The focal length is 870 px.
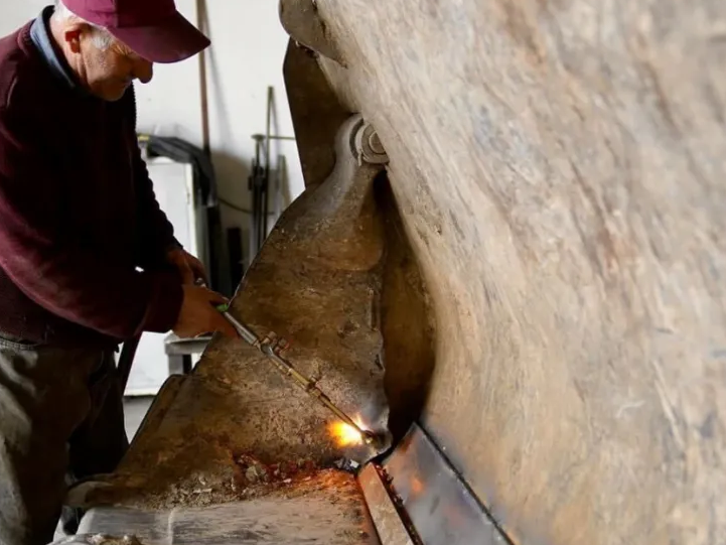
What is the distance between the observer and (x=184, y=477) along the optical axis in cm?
172

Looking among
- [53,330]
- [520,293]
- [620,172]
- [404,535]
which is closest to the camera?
[620,172]

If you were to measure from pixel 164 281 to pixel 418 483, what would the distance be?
62 centimetres

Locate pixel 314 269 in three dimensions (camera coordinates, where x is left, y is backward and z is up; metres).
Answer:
(0.10, -1.82, 0.01)

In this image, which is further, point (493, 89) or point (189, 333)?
point (189, 333)

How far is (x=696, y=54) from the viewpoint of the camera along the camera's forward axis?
537 mm

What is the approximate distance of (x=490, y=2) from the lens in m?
0.73

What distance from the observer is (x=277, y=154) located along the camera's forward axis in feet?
14.3

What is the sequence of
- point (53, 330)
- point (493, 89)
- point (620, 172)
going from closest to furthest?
point (620, 172)
point (493, 89)
point (53, 330)

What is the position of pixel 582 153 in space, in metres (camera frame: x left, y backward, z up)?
(-0.19, -0.75, 0.10)

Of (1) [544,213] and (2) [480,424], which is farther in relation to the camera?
(2) [480,424]

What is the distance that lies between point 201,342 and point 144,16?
152 centimetres

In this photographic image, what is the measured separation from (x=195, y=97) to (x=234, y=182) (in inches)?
18.0

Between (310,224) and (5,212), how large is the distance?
592 millimetres

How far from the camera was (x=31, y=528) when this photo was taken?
1.75 m

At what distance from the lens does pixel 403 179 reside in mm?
1550

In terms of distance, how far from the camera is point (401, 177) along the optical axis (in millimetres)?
1557

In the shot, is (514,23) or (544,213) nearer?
(514,23)

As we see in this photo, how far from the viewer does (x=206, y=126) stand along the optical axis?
4.31 meters

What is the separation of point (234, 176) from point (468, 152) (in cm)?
344

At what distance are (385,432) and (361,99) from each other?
691mm

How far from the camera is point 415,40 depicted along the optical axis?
0.95m

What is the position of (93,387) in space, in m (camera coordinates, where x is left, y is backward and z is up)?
(0.59, -1.92, -0.25)
